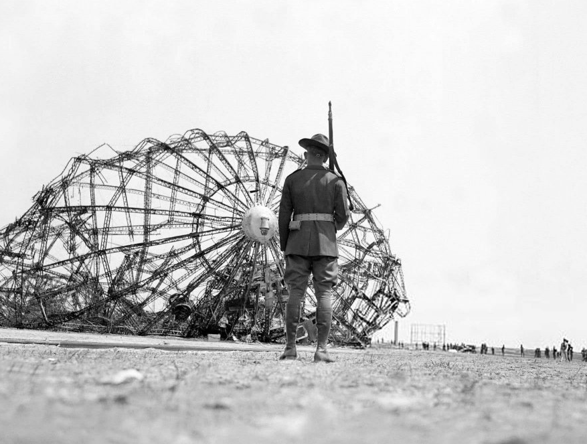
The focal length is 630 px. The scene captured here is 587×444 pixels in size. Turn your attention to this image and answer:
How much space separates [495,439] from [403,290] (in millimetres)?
27402

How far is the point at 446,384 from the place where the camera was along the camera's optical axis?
14.9 ft

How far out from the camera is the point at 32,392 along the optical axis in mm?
3143

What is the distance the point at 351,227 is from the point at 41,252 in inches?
479

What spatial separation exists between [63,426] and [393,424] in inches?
54.3

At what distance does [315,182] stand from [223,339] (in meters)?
16.8

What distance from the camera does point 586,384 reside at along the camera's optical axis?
5.50 metres

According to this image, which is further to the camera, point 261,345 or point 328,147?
point 261,345

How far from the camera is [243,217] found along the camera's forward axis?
22.8m

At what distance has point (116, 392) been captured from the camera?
10.9 ft

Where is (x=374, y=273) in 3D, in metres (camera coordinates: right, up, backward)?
(3.66, -2.33, -28.60)

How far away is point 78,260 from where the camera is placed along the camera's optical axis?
74.3ft

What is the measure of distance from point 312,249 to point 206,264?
53.0ft

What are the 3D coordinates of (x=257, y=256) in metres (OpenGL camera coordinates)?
(-1.32, -1.28, -23.19)

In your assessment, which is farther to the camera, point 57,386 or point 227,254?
point 227,254

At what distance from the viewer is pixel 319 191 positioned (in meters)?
7.43

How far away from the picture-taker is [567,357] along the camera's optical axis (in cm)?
3939

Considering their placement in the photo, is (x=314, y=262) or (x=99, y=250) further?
(x=99, y=250)

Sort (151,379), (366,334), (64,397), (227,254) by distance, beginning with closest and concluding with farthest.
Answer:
1. (64,397)
2. (151,379)
3. (227,254)
4. (366,334)

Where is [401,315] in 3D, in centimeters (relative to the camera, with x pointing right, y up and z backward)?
(498, -433, -2922)

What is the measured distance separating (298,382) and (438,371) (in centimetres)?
245

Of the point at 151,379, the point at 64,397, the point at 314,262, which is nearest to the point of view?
the point at 64,397

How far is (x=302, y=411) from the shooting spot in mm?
2983
